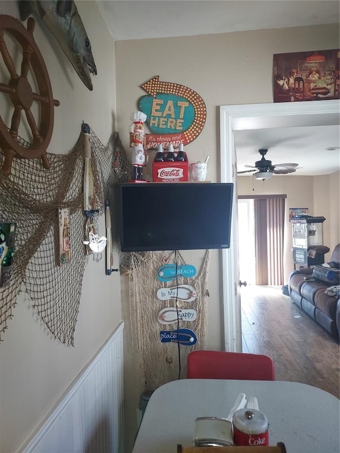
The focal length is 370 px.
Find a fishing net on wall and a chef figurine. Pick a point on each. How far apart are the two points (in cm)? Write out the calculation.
Fishing net on wall: pixel (150, 324), depth ≈ 201.5 cm
Chef figurine: pixel (138, 144), depth ≈ 179.5 cm
Offset in the image plane ≈ 94.3 cm
Depth offset = 201.5 − 179.5 = 22.0 cm
Total distance = √(offset in the image plane² + depth offset²) = √(94.3² + 22.0²) = 96.8 cm
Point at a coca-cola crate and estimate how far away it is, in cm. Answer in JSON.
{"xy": [170, 171], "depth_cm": 178.7}
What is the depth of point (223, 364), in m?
1.671
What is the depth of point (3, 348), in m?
1.055
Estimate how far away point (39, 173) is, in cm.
120.9
